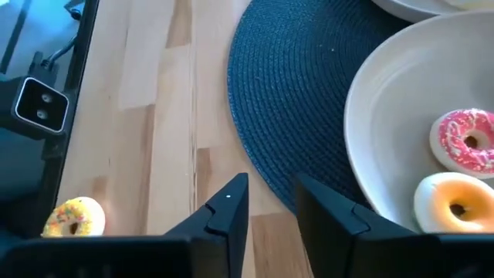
> The white plate seen at 424,76 left of the gripper? Write 1 for yes and 0 for no.
0
> how far do the fingers have to go forward to get to the white plate seen at 424,76
I need it in centimetres.
11.2 centimetres
> From the tips of the fingers, how far is it to the pale donut seen at 76,219, in centimetres?
18.4 centimetres
